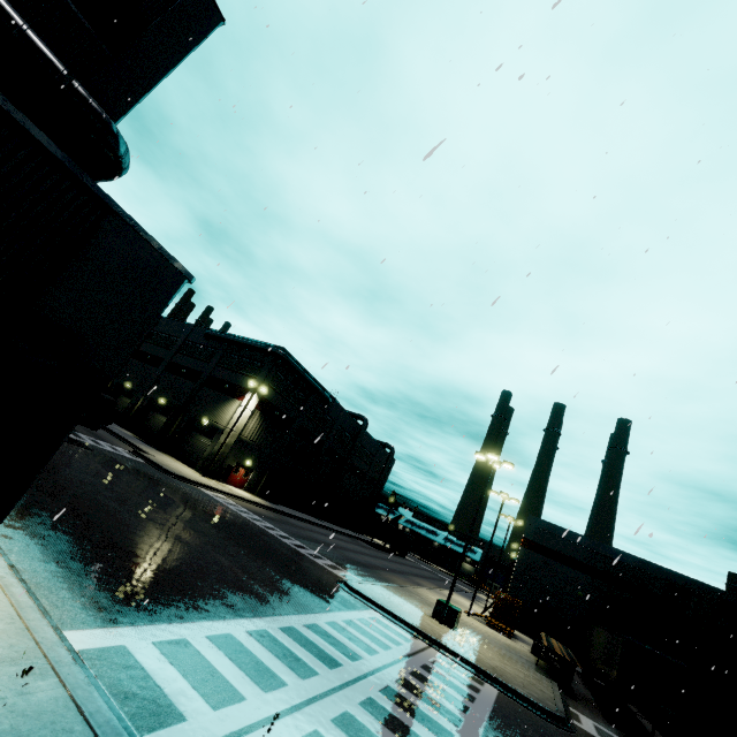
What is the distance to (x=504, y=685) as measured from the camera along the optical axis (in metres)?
14.8

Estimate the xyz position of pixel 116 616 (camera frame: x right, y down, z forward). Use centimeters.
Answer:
(-482, 475, 705)

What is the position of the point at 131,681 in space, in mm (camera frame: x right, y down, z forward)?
(-3617, 4779, 5633)

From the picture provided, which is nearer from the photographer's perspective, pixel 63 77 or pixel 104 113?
pixel 63 77

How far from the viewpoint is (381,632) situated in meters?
14.5

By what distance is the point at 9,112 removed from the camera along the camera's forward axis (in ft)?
9.62

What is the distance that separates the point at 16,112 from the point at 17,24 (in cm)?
815

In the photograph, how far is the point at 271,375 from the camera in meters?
39.3

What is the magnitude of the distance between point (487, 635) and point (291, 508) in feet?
95.3

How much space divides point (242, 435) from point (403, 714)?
31986 millimetres

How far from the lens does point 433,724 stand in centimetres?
902

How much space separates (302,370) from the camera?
41625 mm

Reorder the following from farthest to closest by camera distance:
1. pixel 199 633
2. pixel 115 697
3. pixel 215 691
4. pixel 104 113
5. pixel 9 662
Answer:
pixel 104 113, pixel 199 633, pixel 215 691, pixel 115 697, pixel 9 662

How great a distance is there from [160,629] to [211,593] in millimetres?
3057

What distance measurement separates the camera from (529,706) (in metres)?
14.1

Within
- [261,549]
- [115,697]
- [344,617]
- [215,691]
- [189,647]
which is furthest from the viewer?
[261,549]

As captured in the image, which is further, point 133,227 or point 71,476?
point 71,476

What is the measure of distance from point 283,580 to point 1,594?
10.8 m

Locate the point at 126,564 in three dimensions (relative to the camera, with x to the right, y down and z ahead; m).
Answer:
(-6.18, 5.01, 9.40)

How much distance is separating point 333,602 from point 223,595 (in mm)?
6349

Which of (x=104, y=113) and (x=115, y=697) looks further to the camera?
(x=104, y=113)

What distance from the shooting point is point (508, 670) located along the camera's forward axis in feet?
56.8

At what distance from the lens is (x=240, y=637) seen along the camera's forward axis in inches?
339
